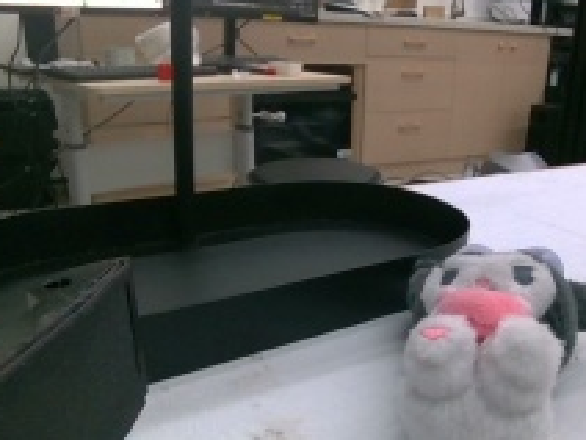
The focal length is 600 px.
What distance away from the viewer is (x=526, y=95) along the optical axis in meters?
3.466

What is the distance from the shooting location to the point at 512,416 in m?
0.166

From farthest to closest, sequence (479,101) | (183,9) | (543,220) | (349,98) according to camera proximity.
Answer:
(479,101)
(349,98)
(543,220)
(183,9)

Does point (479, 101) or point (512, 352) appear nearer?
point (512, 352)

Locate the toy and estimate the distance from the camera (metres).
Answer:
(496, 350), 0.167 metres

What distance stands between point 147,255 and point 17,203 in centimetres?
257.8

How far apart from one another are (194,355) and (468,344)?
122 mm

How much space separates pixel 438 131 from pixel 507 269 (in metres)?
3.205

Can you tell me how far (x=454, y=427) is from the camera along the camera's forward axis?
6.66 inches

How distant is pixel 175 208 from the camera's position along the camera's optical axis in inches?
15.17

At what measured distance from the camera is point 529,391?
16.2 centimetres

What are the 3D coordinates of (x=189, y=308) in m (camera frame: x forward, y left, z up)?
(0.242, 0.040, -0.035)

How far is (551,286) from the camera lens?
0.210 m

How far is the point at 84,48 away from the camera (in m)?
2.411

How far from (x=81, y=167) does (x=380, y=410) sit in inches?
67.39

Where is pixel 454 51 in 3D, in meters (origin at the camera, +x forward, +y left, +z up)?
(3.191, -0.875, 0.906)

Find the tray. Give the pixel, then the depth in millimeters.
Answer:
[194,264], 362 millimeters

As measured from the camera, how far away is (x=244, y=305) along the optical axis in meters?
0.254
